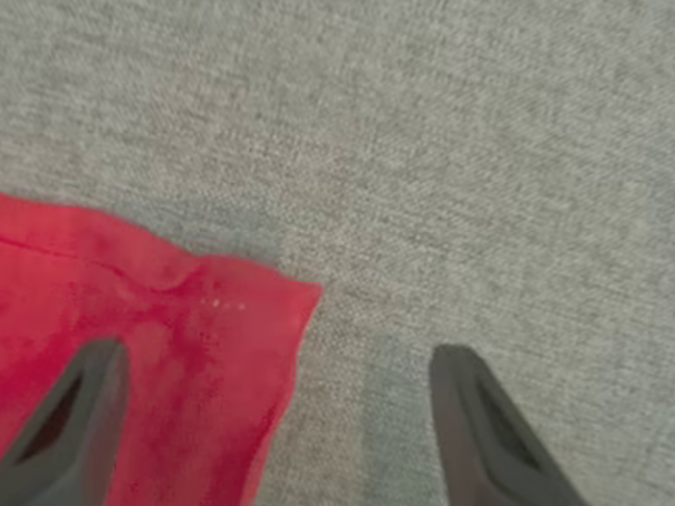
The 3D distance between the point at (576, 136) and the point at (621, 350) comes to 0.04 meters.
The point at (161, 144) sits 0.13 meters from the camera.
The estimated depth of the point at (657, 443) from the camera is 0.15 meters.
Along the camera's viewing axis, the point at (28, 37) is 0.13 meters out.
